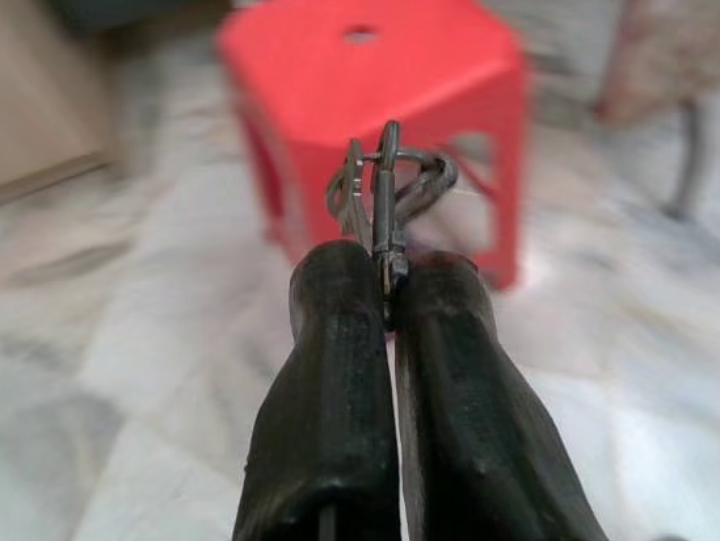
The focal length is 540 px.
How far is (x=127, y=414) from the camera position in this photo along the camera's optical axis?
2.778ft

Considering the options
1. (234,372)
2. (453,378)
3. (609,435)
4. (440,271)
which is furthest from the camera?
(234,372)

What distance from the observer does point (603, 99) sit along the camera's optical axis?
0.673 meters

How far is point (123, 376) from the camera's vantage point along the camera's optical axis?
87.8 cm

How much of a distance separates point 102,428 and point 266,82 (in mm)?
621

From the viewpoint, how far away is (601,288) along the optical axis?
85.8 cm

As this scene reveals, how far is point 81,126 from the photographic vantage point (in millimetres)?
940

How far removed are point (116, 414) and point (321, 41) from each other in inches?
25.88

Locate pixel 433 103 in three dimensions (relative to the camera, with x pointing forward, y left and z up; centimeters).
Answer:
(49.8, -6.9, 15.7)

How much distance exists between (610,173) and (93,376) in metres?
0.963

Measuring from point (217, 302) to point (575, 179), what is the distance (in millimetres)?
670

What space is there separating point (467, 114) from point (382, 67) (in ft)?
0.318

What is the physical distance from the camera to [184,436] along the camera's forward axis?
0.818 meters

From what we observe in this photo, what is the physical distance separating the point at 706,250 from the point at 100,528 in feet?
3.379

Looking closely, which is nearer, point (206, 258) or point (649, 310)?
point (649, 310)

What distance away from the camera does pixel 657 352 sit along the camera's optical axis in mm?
804

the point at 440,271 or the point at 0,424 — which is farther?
the point at 0,424

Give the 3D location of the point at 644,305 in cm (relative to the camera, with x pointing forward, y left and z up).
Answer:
(84.0, -44.4, -5.4)

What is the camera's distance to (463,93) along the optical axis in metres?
0.507

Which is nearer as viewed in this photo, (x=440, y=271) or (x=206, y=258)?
(x=440, y=271)

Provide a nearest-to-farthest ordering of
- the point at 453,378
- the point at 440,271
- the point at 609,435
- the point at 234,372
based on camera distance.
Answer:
the point at 453,378 < the point at 440,271 < the point at 609,435 < the point at 234,372

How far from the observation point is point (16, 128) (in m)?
0.896

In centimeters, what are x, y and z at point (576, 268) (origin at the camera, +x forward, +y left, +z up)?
(87.7, -35.3, 0.3)
